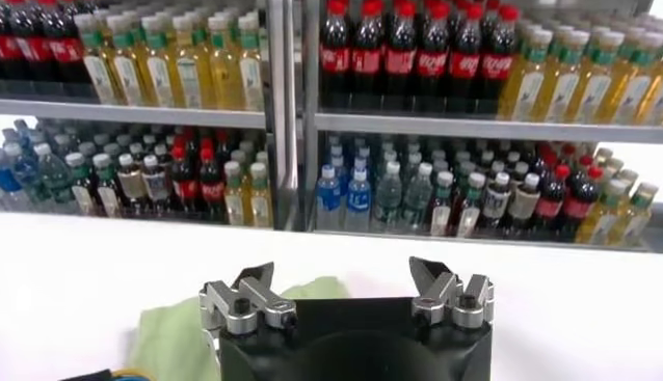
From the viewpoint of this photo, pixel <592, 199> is 33.3 inches away.
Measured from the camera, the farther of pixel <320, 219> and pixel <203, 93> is pixel <320, 219>.
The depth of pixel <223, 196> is 37.3 inches.
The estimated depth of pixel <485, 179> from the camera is 35.2 inches.
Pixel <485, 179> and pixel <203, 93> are 29.0 inches apart.
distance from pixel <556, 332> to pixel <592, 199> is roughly 30.7 inches
